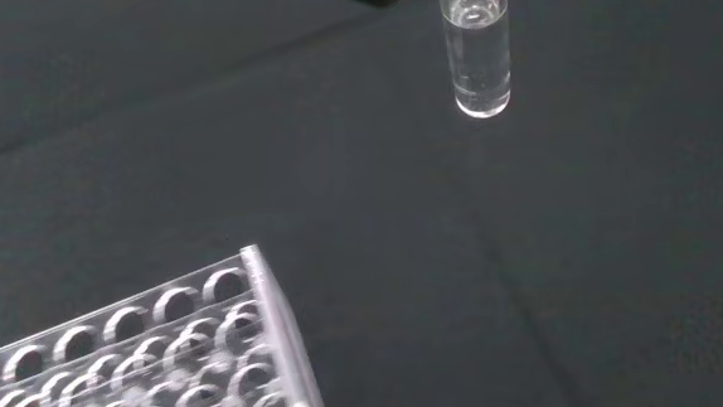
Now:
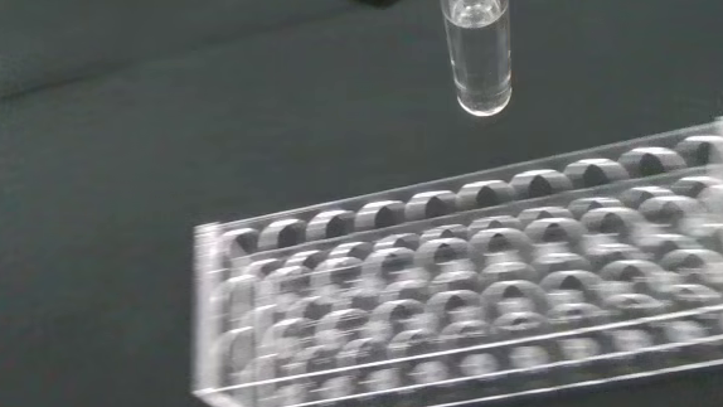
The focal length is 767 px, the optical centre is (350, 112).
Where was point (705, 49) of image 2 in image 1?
[280, 170]
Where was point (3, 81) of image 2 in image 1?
out of view
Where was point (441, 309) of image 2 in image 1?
out of view
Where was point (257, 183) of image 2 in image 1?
out of view
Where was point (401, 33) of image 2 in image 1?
[9, 186]
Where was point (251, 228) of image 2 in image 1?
out of view
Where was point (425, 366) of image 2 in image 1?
out of view
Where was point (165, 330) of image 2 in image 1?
out of view
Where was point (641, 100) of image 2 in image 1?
[224, 226]
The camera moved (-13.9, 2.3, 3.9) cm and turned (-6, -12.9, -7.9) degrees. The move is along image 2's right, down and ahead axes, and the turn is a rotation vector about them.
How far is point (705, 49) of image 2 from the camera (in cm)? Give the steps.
Same point in image 1: (280, 170)
Lens distortion: small
Corrected for the turn = (280, 170) rotated by (6, 12.9, 7.9) degrees = (451, 91)
Shift in x = 451 - 705 = -254 px
Pixels from centre = 451 - 350 = 101 px
Depth = (focal length * move right - pixels from centre * move ahead) / shift = (767 * (-13.9) - 101 * 3.9) / (-254) = (-10661.3 - 393.9) / (-254) = -11055.2 / (-254) = 43.5 cm
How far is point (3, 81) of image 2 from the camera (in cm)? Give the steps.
Same point in image 1: out of view, so can't triangulate
Depth by eye: about 58.2 cm
